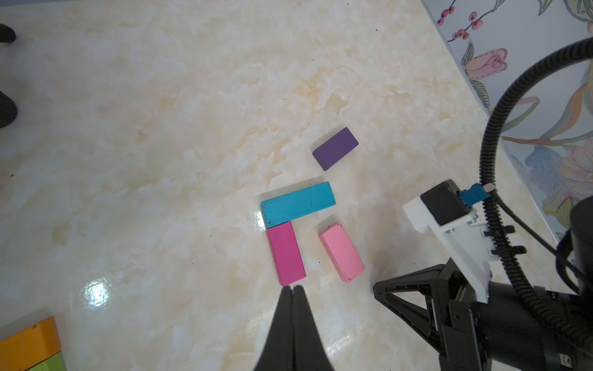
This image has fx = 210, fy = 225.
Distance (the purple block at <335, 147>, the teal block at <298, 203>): 89mm
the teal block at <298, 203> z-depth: 249mm
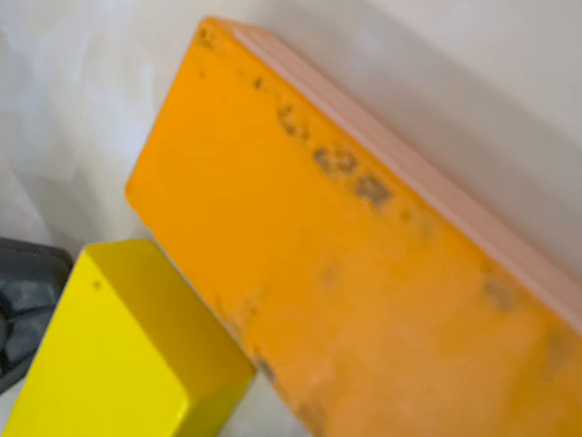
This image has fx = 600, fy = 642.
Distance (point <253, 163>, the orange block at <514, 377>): 33mm
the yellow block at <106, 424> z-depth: 85mm
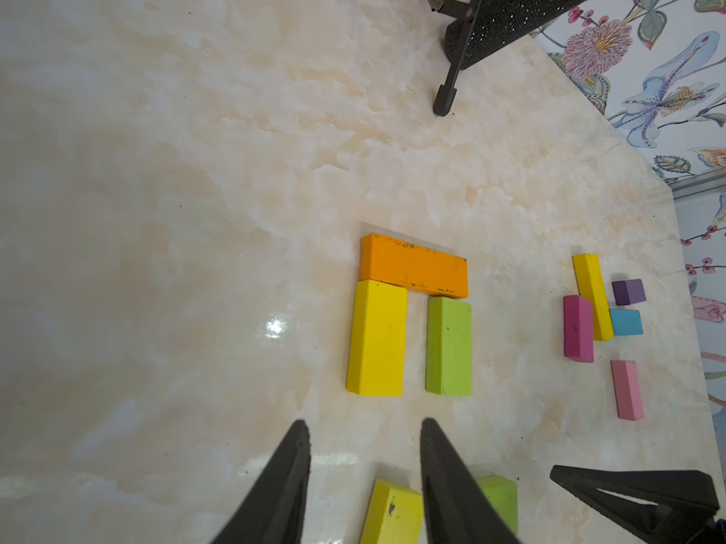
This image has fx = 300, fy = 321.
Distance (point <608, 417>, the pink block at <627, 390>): 38mm
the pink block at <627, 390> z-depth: 342mm
